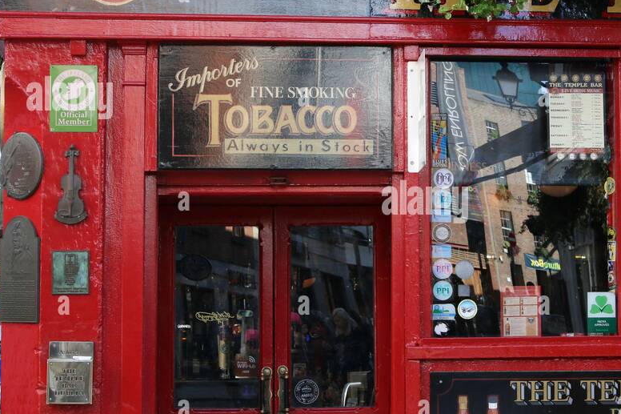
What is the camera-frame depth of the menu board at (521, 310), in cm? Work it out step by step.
Edges: (520, 285), (520, 337)
Actual size across the line of sight ≈ 34.9 cm
Apparent size = 337 - 285 = 52 px
Focal length ≈ 1020 px
Depth = focal length * actual size / apparent size = 1020 * 34.9 / 52 = 684.6 cm
